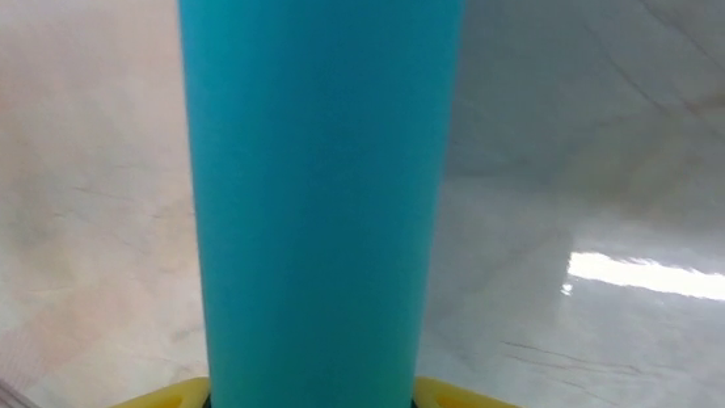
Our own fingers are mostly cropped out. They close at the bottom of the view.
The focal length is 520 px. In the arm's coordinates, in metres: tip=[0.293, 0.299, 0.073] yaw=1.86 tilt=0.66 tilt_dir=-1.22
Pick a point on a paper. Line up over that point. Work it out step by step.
Paper: pixel (319, 154)
Where the gripper would land: (447, 253)
Error right in the image ≈ 0.010 m (as if seen from straight overhead; perspective puts the point's pixel left of the landing spot)
Error up in the image ≈ 0.054 m
Image right, in the arm's axes = (cos(yaw), sin(yaw)) = (cos(1.86), sin(1.86)) = (-0.285, 0.958)
Image up, in the arm's axes = (-sin(yaw), cos(yaw)) = (-0.958, -0.285)
Move = error right · image right + error up · image up = 0.010 · (-0.285, 0.958) + 0.054 · (-0.958, -0.285) = (-0.055, -0.006) m
New position = tip + move = (0.293, 0.299) + (-0.055, -0.006) = (0.238, 0.293) m
Length of the move = √((-0.055)² + (-0.006)²) = 0.055 m
Already lined up (within 0.02 m)? 0.055 ≥ 0.02, so no
